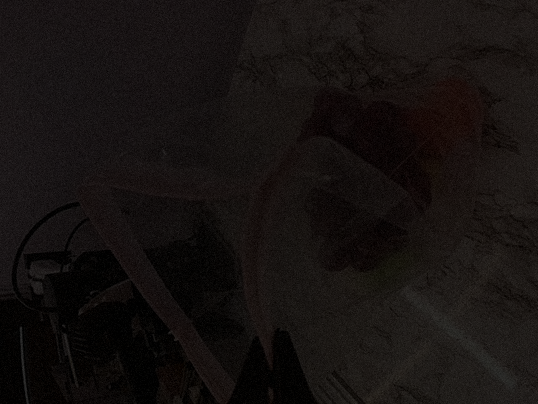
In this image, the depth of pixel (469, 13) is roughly 8.5 inches.
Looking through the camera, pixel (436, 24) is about 9.9 inches away.
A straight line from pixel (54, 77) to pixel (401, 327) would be 29.0 inches long.
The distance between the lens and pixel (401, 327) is 12.0 inches.
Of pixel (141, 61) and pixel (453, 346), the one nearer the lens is pixel (453, 346).
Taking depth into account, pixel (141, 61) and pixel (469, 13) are 23.4 inches apart.
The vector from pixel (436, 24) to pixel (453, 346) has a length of 14.5 inches.
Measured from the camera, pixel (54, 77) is 17.9 inches away.
